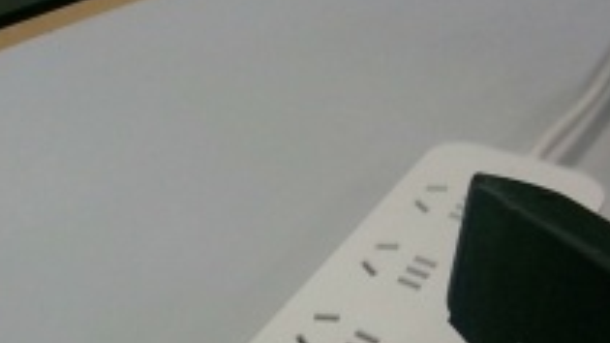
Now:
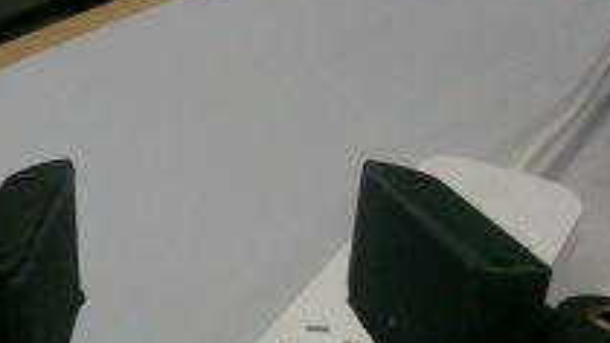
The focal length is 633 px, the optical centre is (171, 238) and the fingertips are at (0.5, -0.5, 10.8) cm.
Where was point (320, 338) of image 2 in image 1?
[330, 328]
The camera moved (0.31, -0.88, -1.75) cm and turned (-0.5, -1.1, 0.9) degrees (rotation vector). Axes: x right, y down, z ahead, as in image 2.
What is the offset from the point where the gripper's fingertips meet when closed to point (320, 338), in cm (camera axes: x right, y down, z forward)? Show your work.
In image 1: (330, 328)
Lens distortion: small
Without the rotation = (330, 328) rotated by (0.5, 1.1, -0.9) degrees = (344, 320)
Disparity in x = 344 - 320 = 24 px
Pixels from centre = 344 - 171 = 173 px
Depth = (focal length × move right - pixels from centre × move ahead) / disparity = (633 × 0.31 - 173 × (-1.75)) / 24 = (196.23 - (-302.75)) / 24 = 498.98 / 24 = 20.8 cm
Right of the camera = (x - centre x) × depth / focal length = (320 - 171) × 20.8 / 633 = 4.9 cm
Down from the camera = (y - centre y) × depth / focal length = (338 - 238) × 20.8 / 633 = 3.3 cm
Offset = (right, down, depth) - fingertips = (4.9, 3.3, 20.8) - (0.5, -0.5, 10.8) = (4.4, 3.8, 10.0) cm
Between the fingers? no
